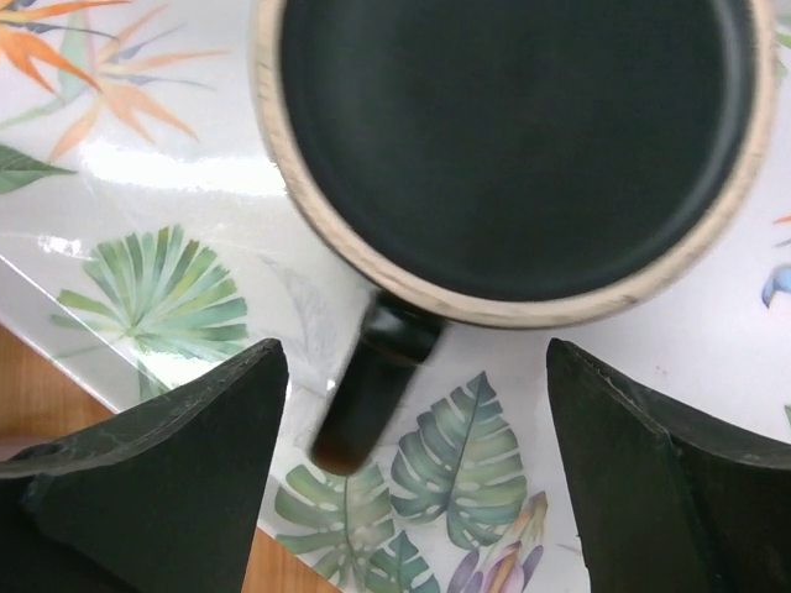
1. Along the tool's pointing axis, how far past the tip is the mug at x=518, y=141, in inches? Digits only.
0.3
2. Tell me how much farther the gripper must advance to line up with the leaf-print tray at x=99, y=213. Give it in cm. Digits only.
7.0
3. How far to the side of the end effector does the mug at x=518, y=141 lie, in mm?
right by 25
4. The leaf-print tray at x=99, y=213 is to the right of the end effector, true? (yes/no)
no
